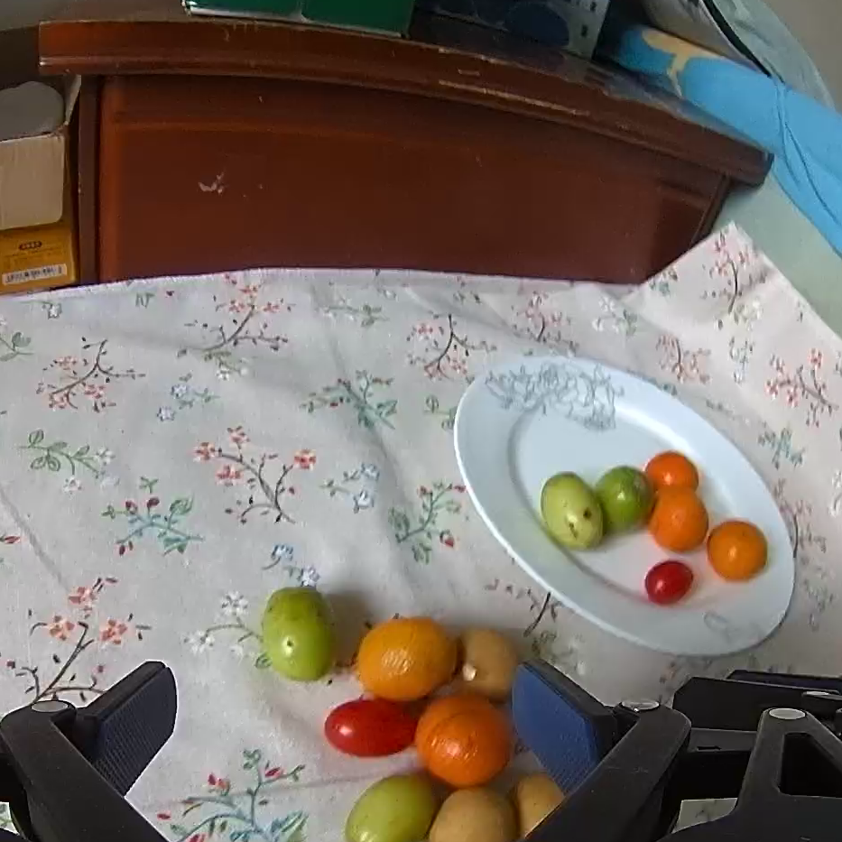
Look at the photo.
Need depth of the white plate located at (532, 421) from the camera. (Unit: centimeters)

35.2cm

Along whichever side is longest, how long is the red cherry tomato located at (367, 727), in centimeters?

3.0cm

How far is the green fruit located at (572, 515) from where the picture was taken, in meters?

0.280m

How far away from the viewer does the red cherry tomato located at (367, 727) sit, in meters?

0.213m

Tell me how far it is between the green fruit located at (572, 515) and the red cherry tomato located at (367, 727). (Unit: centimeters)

13.2cm

